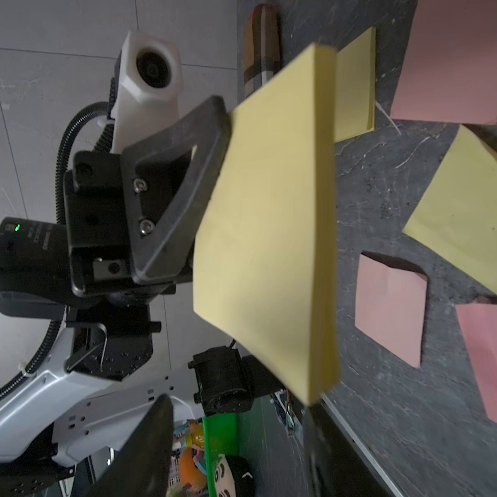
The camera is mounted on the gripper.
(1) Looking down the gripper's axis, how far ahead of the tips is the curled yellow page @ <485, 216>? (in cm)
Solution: around 10.1 cm
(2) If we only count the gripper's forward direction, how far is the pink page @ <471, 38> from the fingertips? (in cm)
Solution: around 14.4 cm
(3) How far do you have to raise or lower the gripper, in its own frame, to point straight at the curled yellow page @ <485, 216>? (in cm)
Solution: 2.8 cm up
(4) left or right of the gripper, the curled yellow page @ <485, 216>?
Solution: right
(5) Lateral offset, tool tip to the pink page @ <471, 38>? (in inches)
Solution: 5.5 in to the right
